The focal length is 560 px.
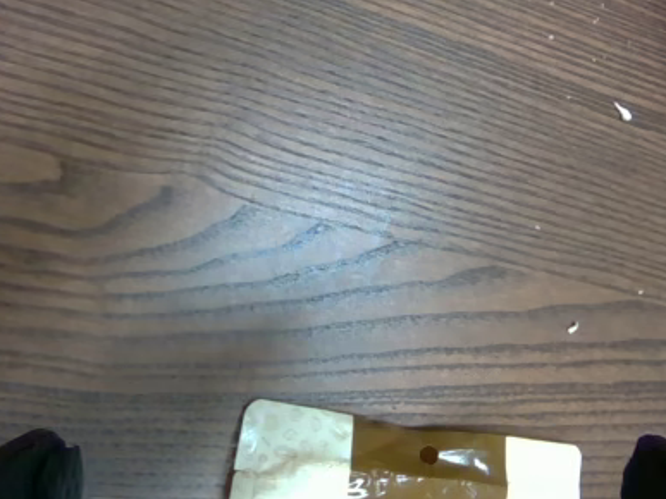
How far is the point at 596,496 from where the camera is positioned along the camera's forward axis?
265 millimetres

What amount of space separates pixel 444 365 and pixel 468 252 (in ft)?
0.168

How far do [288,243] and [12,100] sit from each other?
11.1 centimetres

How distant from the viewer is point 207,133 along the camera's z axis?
8.55 inches

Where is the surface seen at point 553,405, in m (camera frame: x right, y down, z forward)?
(0.103, 0.073, 0.258)

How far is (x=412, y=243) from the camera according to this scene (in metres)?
0.240

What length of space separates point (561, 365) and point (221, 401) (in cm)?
15.7

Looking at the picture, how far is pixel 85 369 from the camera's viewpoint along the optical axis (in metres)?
0.204

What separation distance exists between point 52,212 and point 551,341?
21.8 centimetres

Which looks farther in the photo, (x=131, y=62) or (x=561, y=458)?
(x=561, y=458)

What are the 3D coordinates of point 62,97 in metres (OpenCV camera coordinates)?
(-0.098, -0.055, 0.204)

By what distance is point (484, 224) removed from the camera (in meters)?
0.249

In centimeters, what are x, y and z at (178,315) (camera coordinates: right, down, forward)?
(-5.9, 2.5, 21.3)

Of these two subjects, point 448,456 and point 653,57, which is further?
point 653,57

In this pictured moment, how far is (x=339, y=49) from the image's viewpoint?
23.2 centimetres

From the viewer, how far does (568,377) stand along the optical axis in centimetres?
26.0

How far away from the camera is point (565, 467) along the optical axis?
246 millimetres

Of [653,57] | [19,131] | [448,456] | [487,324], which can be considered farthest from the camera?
[653,57]

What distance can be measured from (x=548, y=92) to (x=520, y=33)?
0.029m

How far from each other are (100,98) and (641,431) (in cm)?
28.7

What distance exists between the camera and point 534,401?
0.838 feet

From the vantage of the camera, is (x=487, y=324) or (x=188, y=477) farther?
(x=487, y=324)

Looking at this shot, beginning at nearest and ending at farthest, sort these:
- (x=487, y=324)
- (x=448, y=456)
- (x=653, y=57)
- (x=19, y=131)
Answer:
1. (x=19, y=131)
2. (x=448, y=456)
3. (x=487, y=324)
4. (x=653, y=57)
